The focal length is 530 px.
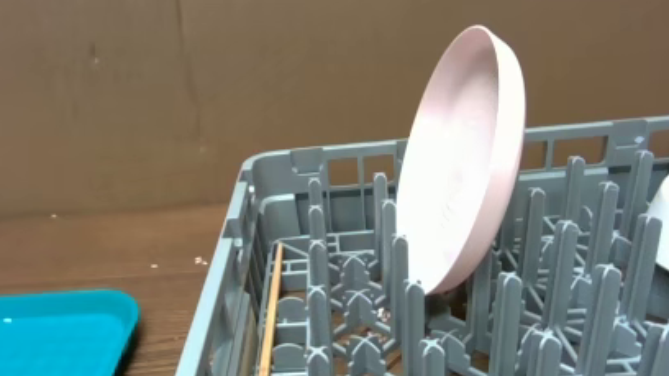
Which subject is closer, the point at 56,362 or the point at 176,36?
the point at 56,362

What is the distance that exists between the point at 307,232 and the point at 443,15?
265mm

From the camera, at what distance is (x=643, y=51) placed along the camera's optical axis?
0.58 meters

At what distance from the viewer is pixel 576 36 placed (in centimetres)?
57.3

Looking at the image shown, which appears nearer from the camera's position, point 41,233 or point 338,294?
point 338,294

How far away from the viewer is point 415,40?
574 millimetres

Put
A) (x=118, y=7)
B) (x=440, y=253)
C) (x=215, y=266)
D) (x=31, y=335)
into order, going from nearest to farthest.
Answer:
(x=215, y=266) → (x=440, y=253) → (x=31, y=335) → (x=118, y=7)

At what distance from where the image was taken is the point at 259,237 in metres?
0.45

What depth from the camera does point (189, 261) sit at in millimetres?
513

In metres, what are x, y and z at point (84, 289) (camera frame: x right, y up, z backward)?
(-0.216, -0.088, -0.441)

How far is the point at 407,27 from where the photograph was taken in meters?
0.57

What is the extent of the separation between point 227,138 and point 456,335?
14.70 inches

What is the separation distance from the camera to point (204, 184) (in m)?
0.64

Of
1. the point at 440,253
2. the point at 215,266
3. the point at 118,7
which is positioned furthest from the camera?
the point at 118,7

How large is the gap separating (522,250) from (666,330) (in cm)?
16.7

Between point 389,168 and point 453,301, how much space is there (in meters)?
0.14

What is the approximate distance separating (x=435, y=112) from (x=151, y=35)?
1.066 ft

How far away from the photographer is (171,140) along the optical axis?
2.026 ft

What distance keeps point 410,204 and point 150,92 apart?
13.33 inches

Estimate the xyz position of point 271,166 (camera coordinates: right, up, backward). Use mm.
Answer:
(-58, 19, -479)

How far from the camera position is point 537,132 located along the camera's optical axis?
0.48 metres

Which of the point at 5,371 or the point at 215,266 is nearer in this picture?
the point at 215,266

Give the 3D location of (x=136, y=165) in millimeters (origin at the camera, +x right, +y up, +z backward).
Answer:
(-239, 28, -630)
